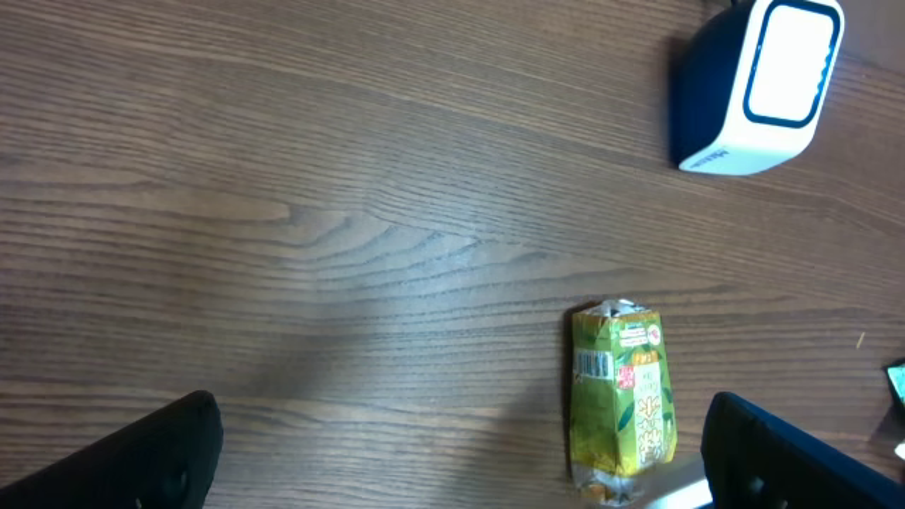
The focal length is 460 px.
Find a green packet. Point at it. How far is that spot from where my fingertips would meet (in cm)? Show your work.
Where the fingertips would meet: at (450, 418), depth ≈ 9.5 cm
Green packet: at (624, 436), depth ≈ 30.7 cm
Ahead = object depth - fingertip depth = 30.7 - 9.5 = 21.2 cm
Right of the fingertips ≈ 11.5 cm
Down from the fingertips ≈ 8.8 cm
Total distance = √(ahead² + right² + down²) = √(21.2² + 11.5² + 8.8²) = 25.7 cm
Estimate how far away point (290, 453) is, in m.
0.289
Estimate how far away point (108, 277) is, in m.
0.265
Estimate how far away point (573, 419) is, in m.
0.338
